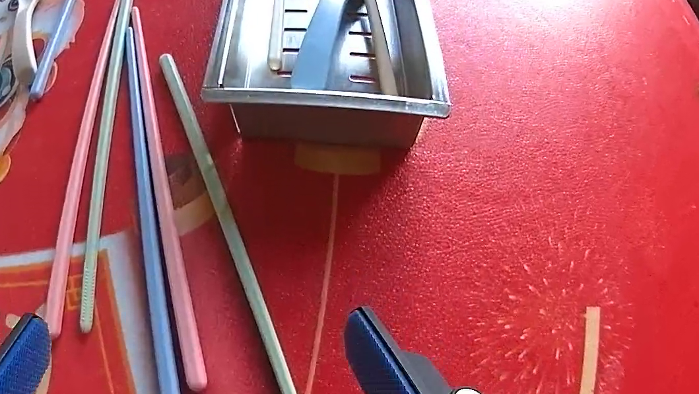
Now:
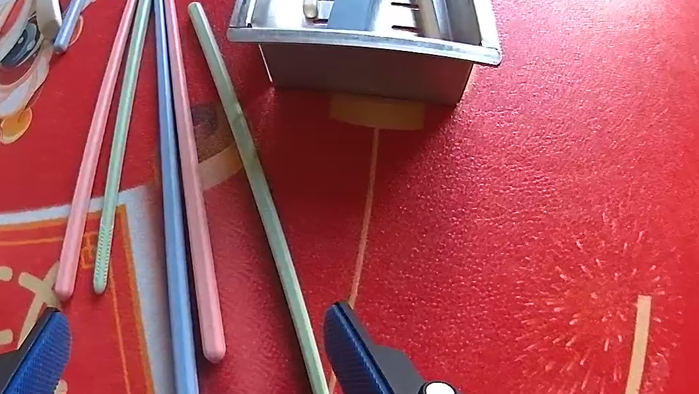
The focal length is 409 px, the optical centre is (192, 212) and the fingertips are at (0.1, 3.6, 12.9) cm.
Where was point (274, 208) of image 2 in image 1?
[245, 250]
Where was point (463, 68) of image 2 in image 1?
[415, 121]
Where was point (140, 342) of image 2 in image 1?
[127, 377]
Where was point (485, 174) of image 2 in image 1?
[436, 211]
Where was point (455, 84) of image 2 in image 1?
[408, 133]
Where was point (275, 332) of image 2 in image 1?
[251, 361]
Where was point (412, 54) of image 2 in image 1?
[369, 111]
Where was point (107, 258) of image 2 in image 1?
[91, 299]
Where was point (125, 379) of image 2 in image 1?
out of view
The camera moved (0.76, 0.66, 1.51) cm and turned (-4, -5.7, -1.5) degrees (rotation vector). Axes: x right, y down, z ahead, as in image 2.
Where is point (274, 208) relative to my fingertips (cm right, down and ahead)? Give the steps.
Same point in image 1: (245, 250)
Lens distortion: small
Without the rotation = (245, 250) rotated by (4, 5.7, 1.5) degrees = (286, 224)
Disparity in y = 224 - 208 = 16 px
Pixels from centre = 224 - 212 = 12 px
Depth = (focal length * move down - pixels from centre * move ahead) / disparity = (409 * 0.66 - 12 * 1.51) / 16 = (269.94 - 18.12) / 16 = 251.82 / 16 = 15.7 cm
Right of the camera = (x - centre x) * depth / focal length = (274 - 192) * 15.7 / 409 = 3.1 cm
Down from the camera = (y - centre y) * depth / focal length = (208 - 212) * 15.7 / 409 = -0.2 cm
Offset = (right, down, depth) - fingertips = (3.1, -0.2, 15.7) - (0.1, 3.6, 12.9) = (3.0, -3.8, 2.8) cm
Would closing now pinch that exact spot? no
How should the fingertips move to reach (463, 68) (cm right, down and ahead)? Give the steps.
Same point in image 1: (415, 121)
Lens distortion: too large to triangulate
Depth: about 11.4 cm
Right of the camera: about 9.5 cm
Down from the camera: about -5.0 cm
Offset = (right, down, depth) - fingertips = (9.5, -5.0, 11.4) - (0.1, 3.6, 12.9) = (9.4, -8.6, -1.5) cm
Would closing now pinch that exact spot? no
